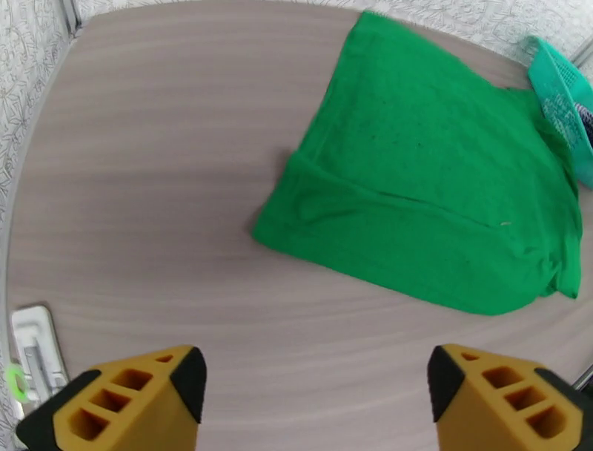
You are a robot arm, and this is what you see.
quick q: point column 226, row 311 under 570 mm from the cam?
yes
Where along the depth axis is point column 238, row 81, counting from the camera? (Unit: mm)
about 344 mm
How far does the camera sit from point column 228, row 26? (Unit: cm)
about 37.8 cm
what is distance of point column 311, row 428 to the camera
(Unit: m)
about 0.239 m
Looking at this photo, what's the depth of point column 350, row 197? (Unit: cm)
about 31.9 cm
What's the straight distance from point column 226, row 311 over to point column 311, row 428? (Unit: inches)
about 5.4 in
